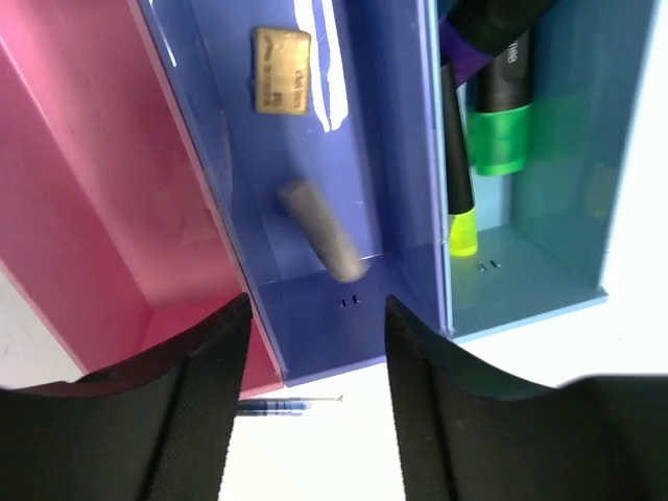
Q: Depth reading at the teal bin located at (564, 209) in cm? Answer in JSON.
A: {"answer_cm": 19.3}
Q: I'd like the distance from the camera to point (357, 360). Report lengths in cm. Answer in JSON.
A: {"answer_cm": 17.8}
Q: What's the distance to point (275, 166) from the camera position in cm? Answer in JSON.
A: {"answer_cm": 19.9}
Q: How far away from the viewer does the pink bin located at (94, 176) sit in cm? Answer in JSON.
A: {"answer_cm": 18.8}
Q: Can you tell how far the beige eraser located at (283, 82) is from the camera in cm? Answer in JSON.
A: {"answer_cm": 16.9}
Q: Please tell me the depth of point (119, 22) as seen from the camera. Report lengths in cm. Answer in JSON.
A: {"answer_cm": 15.9}
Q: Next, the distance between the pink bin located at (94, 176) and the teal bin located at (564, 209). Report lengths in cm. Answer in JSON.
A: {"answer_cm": 22.1}
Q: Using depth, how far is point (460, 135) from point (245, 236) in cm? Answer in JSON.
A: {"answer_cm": 10.2}
